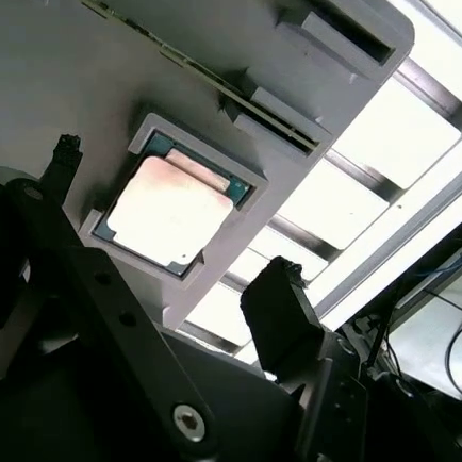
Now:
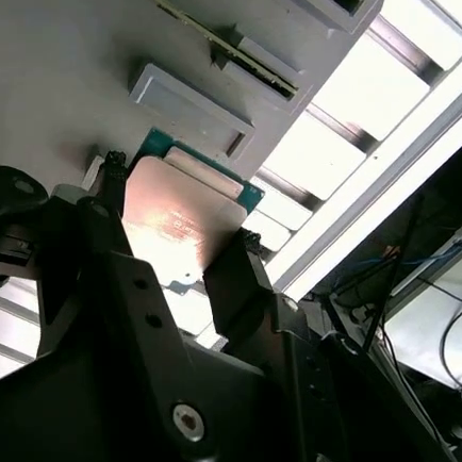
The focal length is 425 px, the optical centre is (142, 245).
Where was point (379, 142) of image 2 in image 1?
[404, 190]
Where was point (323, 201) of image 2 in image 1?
[340, 251]
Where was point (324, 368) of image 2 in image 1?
on the gripper
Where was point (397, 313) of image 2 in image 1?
[402, 324]
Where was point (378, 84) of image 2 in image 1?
[404, 130]
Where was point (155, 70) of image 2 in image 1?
[158, 120]
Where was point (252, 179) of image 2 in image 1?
[263, 227]
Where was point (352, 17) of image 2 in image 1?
[382, 67]
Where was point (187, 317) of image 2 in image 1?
hidden
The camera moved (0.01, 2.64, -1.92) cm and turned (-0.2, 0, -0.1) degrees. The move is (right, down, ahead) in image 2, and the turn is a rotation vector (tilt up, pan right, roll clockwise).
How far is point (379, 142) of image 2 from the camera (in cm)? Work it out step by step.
Same point in image 1: (404, 190)
Lens distortion: small
With the camera's turn undone = (404, 190) rotated by (0.2, 0, 0.1) degrees = (404, 189)
Disparity in y = 189 - 142 = 47 px
Pixels from centre = 189 - 245 = -56 px
Depth = (focal length * move down - pixels from centre * move ahead) / disparity = (425 * 2.64 - (-56) * (-1.92)) / 47 = (1122 - 107.52) / 47 = 1014.48 / 47 = 21.6 cm
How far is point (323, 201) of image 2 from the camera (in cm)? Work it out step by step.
Same point in image 1: (340, 251)
Lens distortion: small
With the camera's turn undone = (340, 251) rotated by (0.2, 0, 0.1) degrees = (340, 250)
Disparity in y = 250 - 201 = 49 px
Pixels from centre = 250 - 245 = 5 px
Depth = (focal length * move down - pixels from centre * move ahead) / disparity = (425 * 2.64 - 5 * (-1.92)) / 49 = (1122 - (-9.6)) / 49 = 1131.6 / 49 = 23.1 cm
